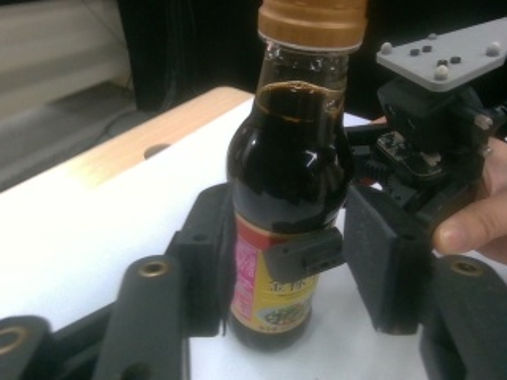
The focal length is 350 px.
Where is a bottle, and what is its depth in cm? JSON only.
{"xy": [290, 154], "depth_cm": 15.1}
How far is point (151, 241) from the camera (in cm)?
33.4
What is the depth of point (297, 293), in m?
0.205
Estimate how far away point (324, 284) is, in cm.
30.8
